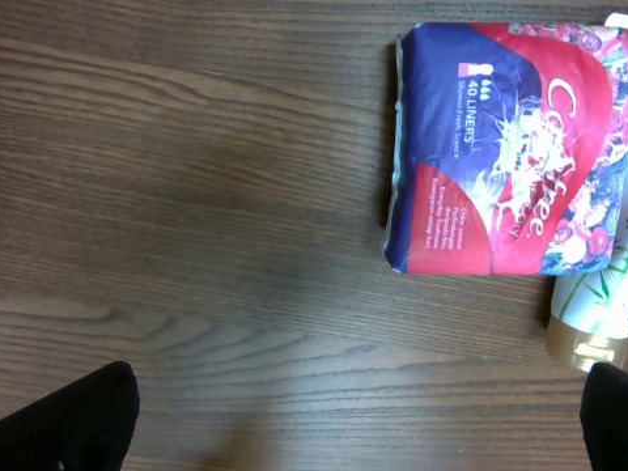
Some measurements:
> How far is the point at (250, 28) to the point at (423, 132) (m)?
About 0.124m.
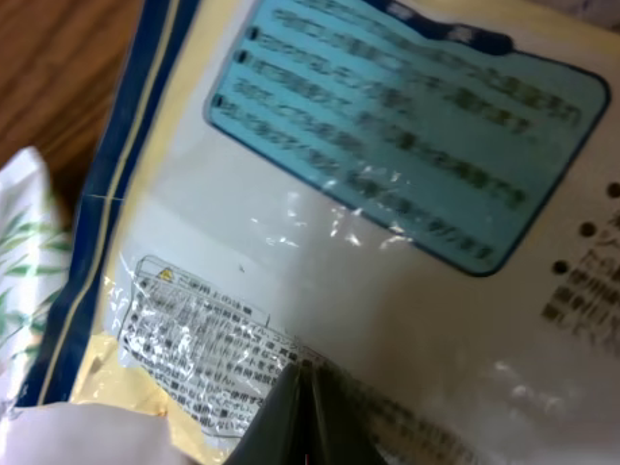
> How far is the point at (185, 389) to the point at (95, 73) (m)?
About 0.099m.
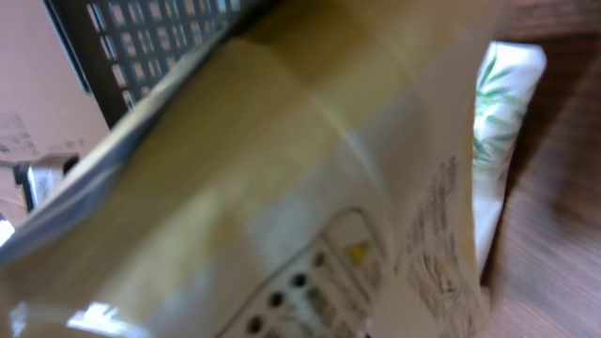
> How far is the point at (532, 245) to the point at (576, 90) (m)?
About 0.091m.
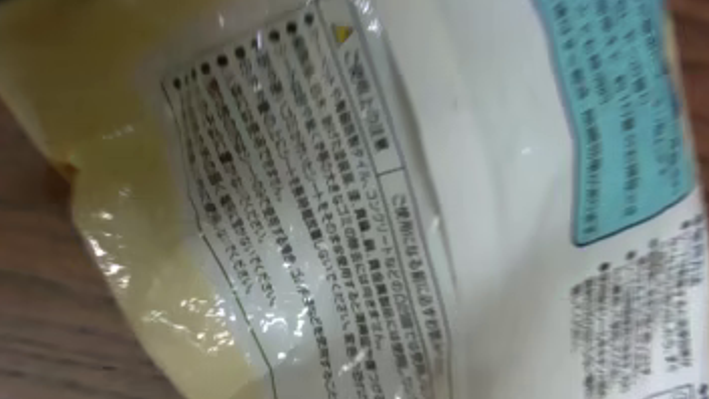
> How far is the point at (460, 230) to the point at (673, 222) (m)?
About 0.052m.
